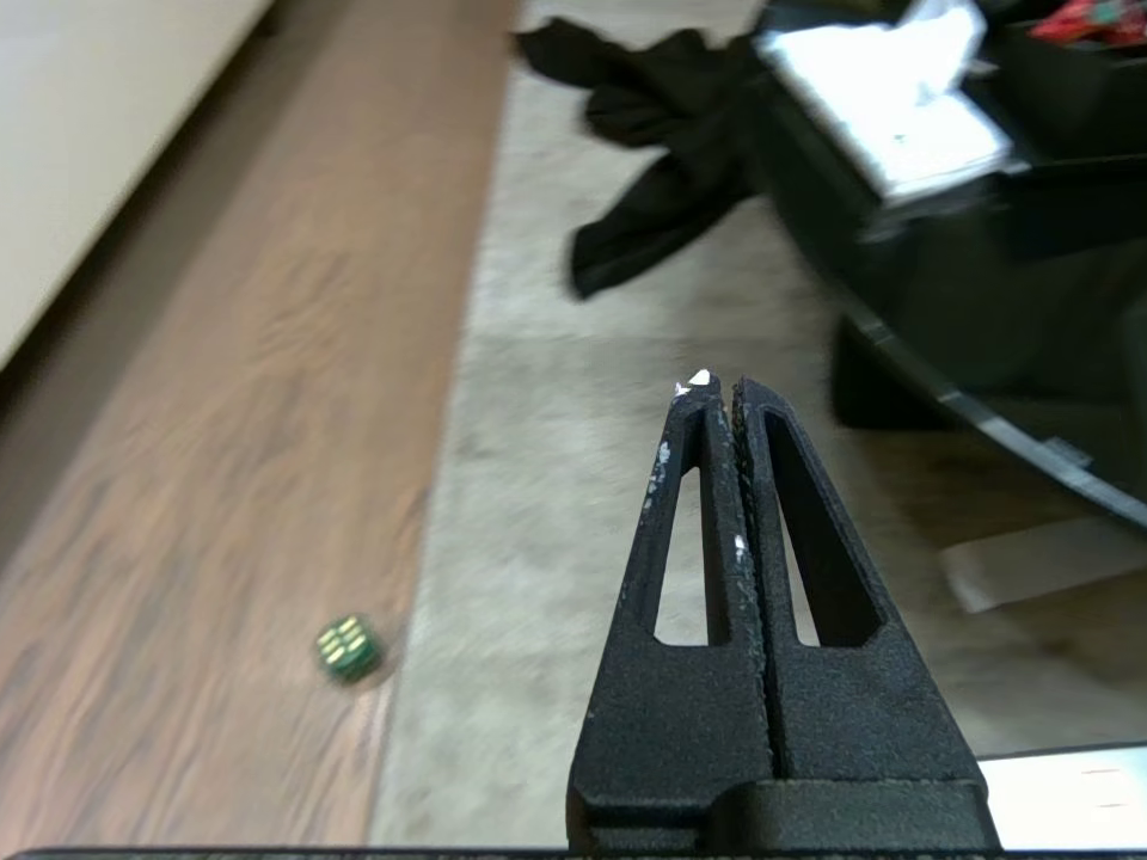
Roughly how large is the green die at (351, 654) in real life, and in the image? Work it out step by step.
Actual span ≈ 6.2 cm
Edge pixels: (329, 623), (367, 676)
Apparent span = √((367 - 329)² + (676 - 623)²) = 65 px
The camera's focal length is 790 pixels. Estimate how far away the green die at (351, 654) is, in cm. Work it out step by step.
Distance = focal length · actual span / apparent span = 790 · 6.2 / 65 = 75.4 cm
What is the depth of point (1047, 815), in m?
0.501
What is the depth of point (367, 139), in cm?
127.7
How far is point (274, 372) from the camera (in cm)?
99.5
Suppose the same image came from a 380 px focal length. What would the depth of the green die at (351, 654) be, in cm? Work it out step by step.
Distance = focal length · actual span / apparent span = 380 · 6.2 / 65 = 36.2 cm
